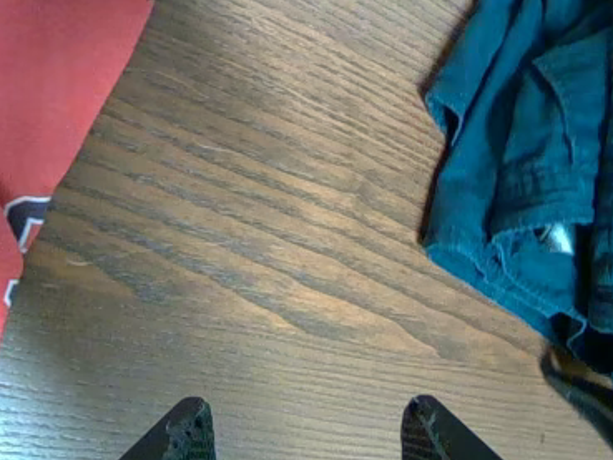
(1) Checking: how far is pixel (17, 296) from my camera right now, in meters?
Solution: approximately 0.196 meters
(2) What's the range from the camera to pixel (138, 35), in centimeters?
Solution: approximately 21.6 centimeters
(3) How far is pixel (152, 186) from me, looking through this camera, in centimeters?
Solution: approximately 22.1 centimeters
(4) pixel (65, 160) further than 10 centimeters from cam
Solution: yes
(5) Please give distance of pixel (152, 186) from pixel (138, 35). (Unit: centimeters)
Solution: approximately 6.1 centimeters
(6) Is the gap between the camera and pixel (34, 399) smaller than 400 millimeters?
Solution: yes
